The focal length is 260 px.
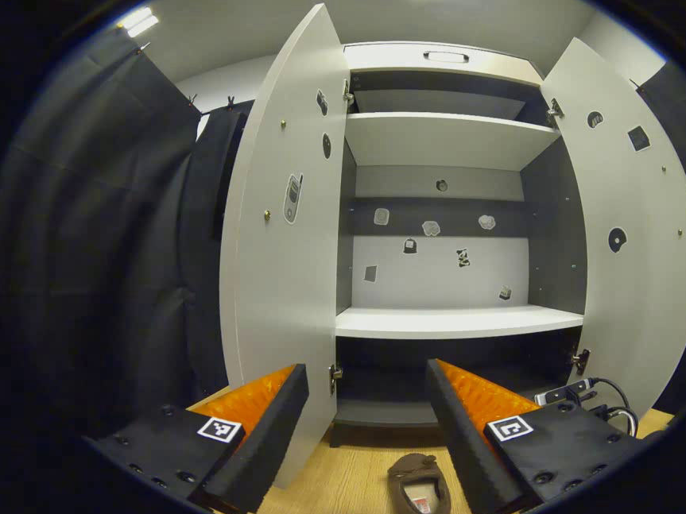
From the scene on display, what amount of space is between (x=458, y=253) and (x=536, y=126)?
0.427 metres

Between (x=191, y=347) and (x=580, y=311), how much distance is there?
1159 millimetres

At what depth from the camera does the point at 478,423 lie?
70mm

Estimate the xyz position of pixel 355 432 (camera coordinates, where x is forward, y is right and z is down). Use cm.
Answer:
(42.8, 1.5, 43.5)

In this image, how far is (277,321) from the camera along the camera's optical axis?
20.6cm

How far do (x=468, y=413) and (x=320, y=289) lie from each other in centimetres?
26.7

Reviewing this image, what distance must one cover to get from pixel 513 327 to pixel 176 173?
45.07 inches

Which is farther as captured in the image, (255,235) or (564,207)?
(564,207)

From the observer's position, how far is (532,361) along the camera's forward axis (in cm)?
47.3

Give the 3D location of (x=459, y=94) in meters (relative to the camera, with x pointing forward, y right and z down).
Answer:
(0.505, 0.308, -0.510)

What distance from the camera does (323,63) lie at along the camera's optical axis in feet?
0.952

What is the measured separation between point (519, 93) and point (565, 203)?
14.78 inches

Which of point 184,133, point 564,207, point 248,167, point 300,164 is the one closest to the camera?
point 248,167

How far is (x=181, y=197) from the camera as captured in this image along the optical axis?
805 mm

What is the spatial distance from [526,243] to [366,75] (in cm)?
68.3

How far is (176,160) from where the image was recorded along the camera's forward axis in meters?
0.784

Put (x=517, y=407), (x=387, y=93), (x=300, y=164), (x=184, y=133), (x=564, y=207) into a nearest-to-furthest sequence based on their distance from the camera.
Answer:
(x=517, y=407)
(x=300, y=164)
(x=564, y=207)
(x=387, y=93)
(x=184, y=133)

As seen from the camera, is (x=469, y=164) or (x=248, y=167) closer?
(x=248, y=167)

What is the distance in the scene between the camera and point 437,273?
639 mm

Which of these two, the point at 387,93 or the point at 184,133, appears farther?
the point at 184,133

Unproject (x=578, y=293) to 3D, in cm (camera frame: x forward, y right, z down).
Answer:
(32.8, 45.0, 8.7)

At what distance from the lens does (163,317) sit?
690 millimetres

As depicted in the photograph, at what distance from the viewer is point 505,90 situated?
0.424 m
